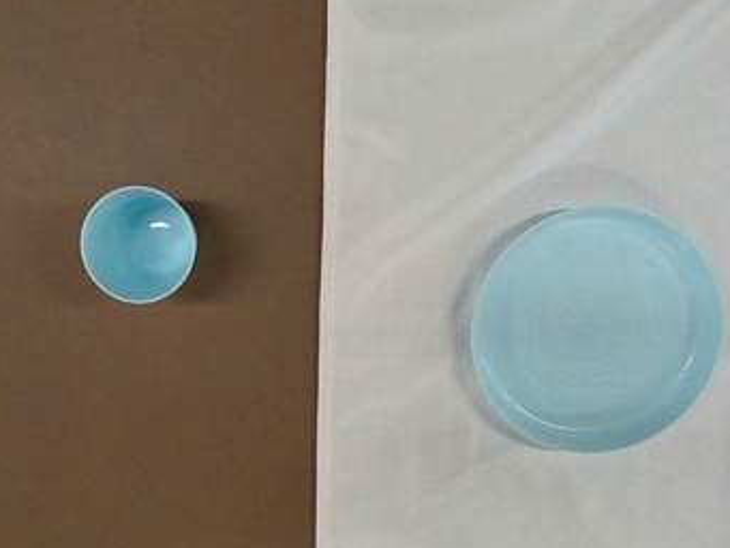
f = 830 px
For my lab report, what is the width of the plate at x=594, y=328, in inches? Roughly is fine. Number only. 7
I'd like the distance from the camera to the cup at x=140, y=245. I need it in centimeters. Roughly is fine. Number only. 62
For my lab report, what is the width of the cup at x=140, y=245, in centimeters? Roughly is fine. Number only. 9
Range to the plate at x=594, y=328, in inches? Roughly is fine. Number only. 24
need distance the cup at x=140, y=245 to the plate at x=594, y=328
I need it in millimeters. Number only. 345
